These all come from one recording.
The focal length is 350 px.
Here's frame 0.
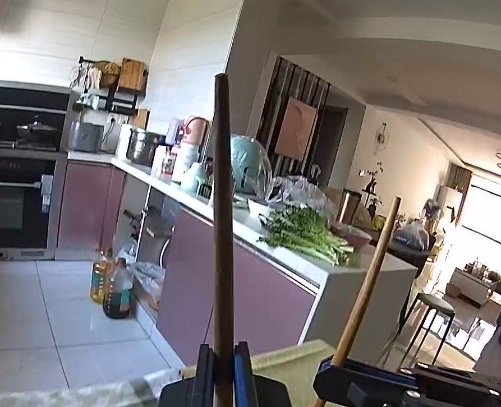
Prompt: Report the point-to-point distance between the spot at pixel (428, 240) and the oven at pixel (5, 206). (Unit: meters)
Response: 3.20 m

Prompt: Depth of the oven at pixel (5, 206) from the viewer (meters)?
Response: 1.91 m

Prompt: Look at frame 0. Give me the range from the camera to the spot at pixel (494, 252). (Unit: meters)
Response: 5.40 m

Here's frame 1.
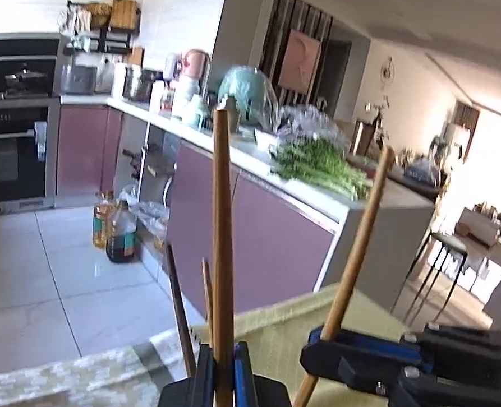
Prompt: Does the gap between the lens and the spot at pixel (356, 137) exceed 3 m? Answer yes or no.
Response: no

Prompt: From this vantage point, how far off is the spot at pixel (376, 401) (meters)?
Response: 0.35 m

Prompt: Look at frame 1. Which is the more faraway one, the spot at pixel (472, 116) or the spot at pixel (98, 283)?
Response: the spot at pixel (472, 116)

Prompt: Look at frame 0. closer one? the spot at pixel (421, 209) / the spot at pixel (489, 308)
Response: the spot at pixel (489, 308)

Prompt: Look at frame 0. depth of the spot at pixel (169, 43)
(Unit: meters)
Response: 2.56 m

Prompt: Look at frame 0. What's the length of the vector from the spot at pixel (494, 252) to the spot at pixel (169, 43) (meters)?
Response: 6.37 m

